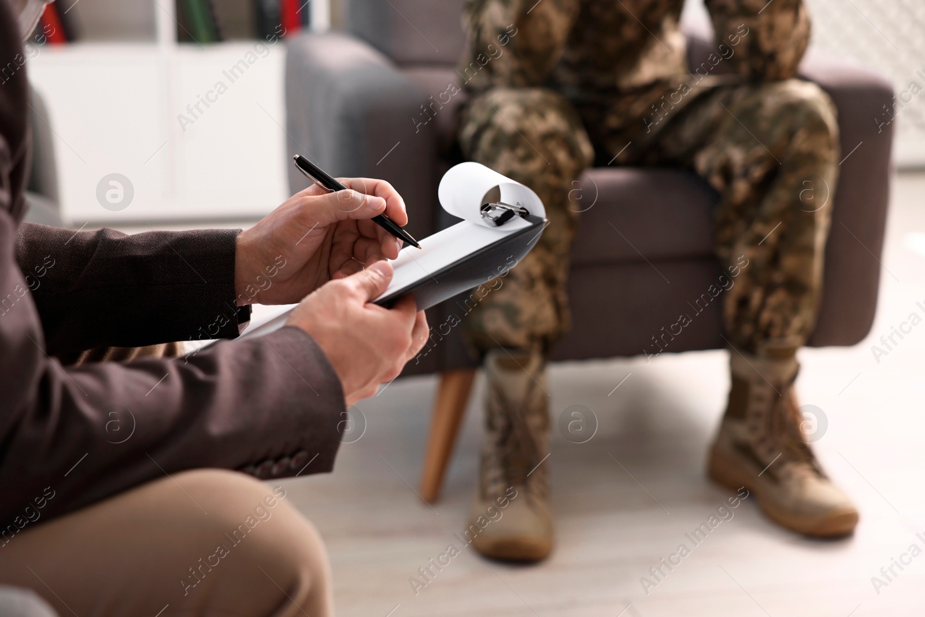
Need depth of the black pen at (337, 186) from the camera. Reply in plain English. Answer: The estimated depth of the black pen at (337, 186) from the camera is 3.6 feet.
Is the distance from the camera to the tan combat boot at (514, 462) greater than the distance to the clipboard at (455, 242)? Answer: yep
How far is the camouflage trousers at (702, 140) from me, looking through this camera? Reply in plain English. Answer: Seen from the camera, the camouflage trousers at (702, 140) lies at a depth of 5.5 feet.
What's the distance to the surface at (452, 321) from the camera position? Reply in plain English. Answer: Measured from the camera, the surface at (452, 321) is 5.4 feet away.
